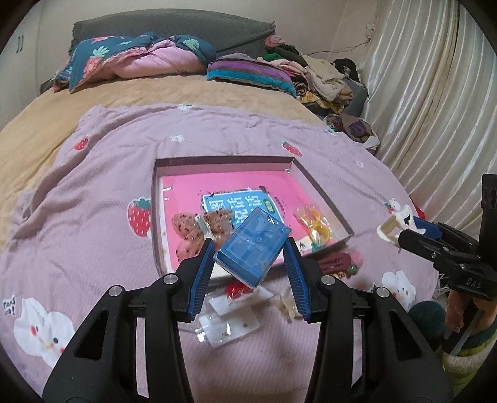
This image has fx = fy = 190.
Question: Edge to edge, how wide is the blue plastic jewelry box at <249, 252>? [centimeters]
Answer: Something like 2.9 centimeters.

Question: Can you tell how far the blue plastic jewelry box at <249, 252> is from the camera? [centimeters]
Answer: It's roughly 10.5 centimeters from the lens.

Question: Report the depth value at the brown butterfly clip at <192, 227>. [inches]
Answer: Maybe 9.6 inches.

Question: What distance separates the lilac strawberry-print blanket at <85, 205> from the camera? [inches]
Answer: Roughly 9.1 inches from the viewpoint.

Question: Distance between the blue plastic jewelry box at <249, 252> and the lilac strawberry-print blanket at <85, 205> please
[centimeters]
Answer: Roughly 29.9 centimeters in a straight line.

